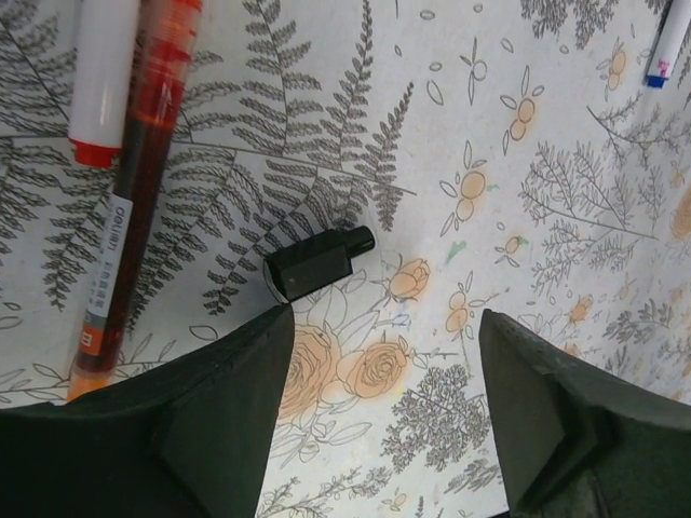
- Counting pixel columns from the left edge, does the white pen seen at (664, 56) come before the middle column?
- no
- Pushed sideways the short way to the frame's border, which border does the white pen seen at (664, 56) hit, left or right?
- right
